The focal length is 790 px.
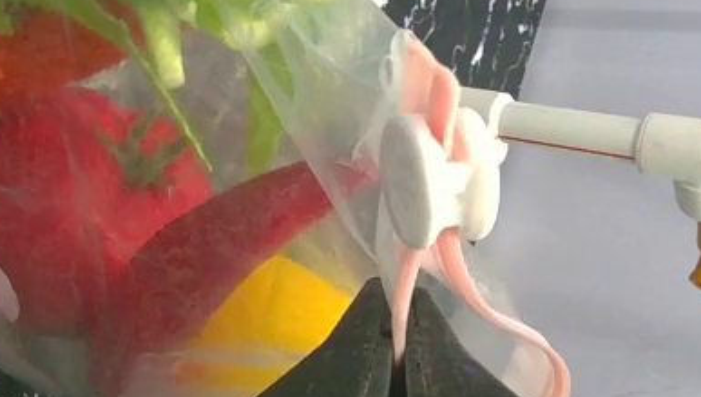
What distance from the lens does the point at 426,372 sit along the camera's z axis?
97mm

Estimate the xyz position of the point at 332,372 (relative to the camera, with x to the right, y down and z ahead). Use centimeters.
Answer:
(-0.2, 2.2, 9.8)

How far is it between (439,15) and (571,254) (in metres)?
0.31

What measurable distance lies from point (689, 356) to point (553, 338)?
14.2 centimetres

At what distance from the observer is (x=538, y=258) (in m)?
0.86

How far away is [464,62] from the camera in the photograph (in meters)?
0.77

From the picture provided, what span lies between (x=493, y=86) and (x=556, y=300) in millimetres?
242

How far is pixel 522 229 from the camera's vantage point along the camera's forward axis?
0.89 metres

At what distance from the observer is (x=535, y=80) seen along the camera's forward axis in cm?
91.9

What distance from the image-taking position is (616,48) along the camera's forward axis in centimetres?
89.3

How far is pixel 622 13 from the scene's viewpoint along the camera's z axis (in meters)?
0.90

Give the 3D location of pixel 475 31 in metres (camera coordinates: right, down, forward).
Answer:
(0.126, -0.166, 0.777)

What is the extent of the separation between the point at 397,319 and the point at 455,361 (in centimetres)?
2.0

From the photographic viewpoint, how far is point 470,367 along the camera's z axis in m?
0.10
